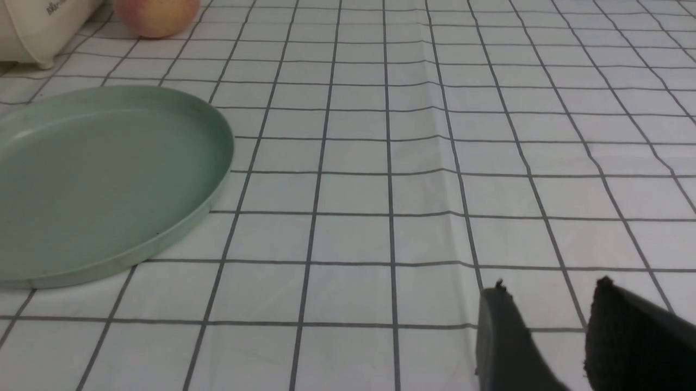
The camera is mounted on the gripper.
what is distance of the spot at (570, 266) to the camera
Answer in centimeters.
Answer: 27.7 centimetres
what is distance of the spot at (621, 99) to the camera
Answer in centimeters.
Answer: 40.2 centimetres
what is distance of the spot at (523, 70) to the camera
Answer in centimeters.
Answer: 43.9 centimetres
